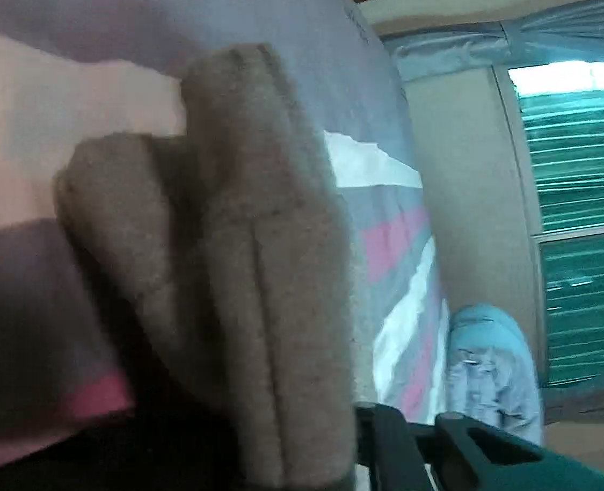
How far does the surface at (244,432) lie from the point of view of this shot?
Somewhere near 0.07 metres.

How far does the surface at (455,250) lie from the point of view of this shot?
Somewhere near 1.66 metres.

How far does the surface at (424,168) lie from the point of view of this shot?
Somewhere near 1.63 metres.

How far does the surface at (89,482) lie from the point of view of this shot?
Somewhere near 0.06 metres.

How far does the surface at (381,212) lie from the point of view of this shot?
Somewhere near 0.41 metres.

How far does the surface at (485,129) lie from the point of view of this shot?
Somewhere near 1.52 metres.

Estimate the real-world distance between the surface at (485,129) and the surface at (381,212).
Roughly 1.39 metres in a straight line.

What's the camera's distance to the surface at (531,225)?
Around 1.57 metres.

